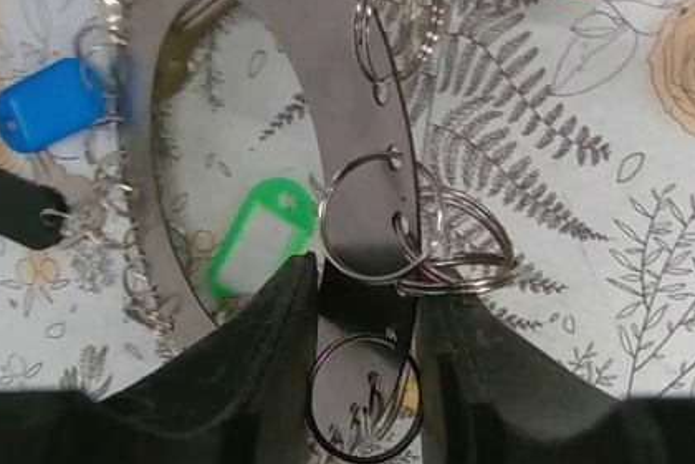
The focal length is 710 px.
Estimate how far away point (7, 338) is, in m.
0.254
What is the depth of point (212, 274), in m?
0.225
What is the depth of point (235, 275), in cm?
22.3
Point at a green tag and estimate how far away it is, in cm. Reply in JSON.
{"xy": [273, 222], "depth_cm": 21.7}
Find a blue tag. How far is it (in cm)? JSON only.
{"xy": [50, 106], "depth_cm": 22.1}
